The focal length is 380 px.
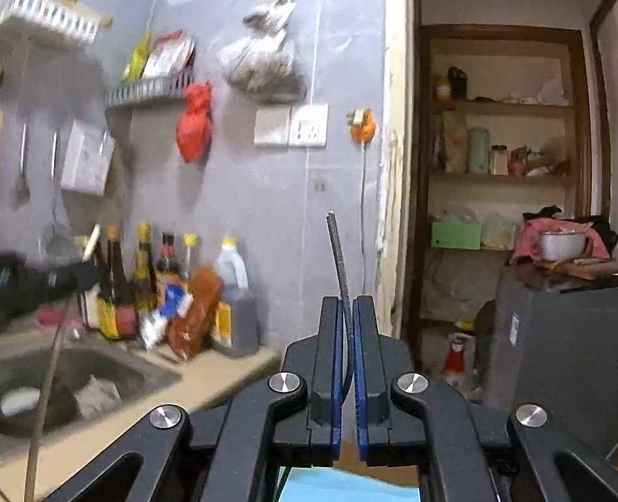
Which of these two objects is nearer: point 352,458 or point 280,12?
point 352,458

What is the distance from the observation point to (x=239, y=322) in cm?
79.7

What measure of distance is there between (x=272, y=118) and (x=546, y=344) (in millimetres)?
984

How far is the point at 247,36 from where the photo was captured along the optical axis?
0.82 meters

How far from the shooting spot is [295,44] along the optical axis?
30.59 inches

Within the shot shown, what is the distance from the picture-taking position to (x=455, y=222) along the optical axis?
178.8cm

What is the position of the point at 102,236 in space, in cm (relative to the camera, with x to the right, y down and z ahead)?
(-50.4, -2.2, 83.3)

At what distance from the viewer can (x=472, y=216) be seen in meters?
1.90

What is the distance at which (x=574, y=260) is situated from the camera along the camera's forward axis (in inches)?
44.00

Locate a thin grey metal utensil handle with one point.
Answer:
(337, 254)

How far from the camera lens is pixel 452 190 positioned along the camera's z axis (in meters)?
1.93

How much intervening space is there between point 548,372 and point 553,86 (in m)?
1.53

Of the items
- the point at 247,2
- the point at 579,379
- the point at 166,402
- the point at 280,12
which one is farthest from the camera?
the point at 579,379

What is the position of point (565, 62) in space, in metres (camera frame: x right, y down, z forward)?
(1.418, -1.015, 1.571)

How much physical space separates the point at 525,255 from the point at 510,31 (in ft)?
3.94

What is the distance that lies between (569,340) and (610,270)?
0.29 metres

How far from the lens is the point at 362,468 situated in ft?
1.40

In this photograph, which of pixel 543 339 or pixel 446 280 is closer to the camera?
pixel 543 339
